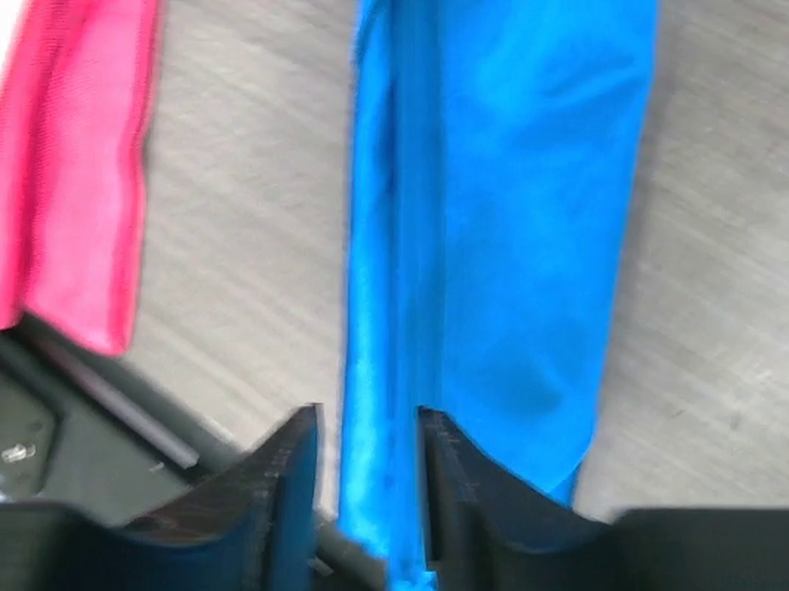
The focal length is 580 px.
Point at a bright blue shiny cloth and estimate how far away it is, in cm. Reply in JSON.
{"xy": [501, 107], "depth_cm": 17.2}
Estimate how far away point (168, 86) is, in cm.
23.2
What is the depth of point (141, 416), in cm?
30.3
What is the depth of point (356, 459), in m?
0.228
